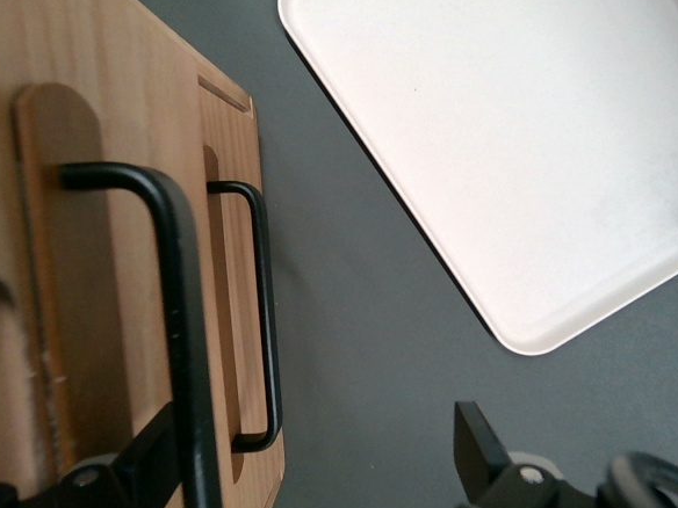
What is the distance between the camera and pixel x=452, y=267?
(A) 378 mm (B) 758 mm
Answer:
A
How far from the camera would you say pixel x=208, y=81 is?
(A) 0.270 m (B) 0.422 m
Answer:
A
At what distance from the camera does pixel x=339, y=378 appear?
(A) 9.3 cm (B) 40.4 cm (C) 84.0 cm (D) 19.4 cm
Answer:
B
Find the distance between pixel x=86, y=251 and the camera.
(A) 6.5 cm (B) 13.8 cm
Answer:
B
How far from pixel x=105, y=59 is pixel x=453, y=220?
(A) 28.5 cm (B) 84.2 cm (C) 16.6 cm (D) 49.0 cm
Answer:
A
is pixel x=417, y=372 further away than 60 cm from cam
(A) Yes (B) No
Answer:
B
